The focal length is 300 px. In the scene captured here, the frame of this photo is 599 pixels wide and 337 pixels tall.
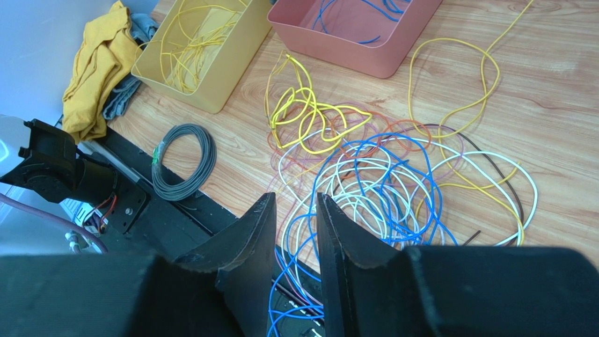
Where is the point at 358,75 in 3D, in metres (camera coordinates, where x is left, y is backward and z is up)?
(-0.080, -0.384, 0.118)

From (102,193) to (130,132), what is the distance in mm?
132

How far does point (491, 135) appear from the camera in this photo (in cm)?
29.5

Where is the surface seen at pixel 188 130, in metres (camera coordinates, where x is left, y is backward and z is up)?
(0.167, -0.472, 0.058)

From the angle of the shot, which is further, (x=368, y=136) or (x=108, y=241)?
(x=108, y=241)

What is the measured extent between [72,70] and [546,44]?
83.5 centimetres

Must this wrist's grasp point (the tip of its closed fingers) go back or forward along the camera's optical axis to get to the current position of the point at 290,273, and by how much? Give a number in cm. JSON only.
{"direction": "forward", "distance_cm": 18.1}

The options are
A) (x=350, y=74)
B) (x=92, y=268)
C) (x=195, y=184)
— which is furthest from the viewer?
(x=195, y=184)

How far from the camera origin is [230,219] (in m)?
0.400

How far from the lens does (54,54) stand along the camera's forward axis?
2.058 feet

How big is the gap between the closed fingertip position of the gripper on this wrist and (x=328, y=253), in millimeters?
69

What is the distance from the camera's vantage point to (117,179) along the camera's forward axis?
493 millimetres

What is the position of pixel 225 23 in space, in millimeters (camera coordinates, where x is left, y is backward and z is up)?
(125, -537, 257)

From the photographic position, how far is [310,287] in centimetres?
31.8

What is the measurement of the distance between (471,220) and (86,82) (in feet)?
2.210

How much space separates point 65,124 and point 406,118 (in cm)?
60.8

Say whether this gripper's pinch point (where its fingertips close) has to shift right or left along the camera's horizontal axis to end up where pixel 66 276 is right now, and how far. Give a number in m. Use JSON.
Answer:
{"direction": "left", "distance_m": 0.025}

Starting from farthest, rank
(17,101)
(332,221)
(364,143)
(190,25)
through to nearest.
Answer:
1. (17,101)
2. (190,25)
3. (364,143)
4. (332,221)

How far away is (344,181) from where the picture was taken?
0.340 meters

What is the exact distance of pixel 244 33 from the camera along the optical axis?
44.5cm

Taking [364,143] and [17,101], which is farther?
[17,101]

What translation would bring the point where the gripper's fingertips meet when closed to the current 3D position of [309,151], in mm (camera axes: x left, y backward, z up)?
(-17, -213, 36)

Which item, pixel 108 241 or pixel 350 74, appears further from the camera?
pixel 108 241

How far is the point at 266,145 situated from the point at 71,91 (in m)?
0.510

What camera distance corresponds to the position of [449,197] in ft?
0.953

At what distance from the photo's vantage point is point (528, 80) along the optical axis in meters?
0.298

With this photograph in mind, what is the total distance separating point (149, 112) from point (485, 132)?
52.5 centimetres
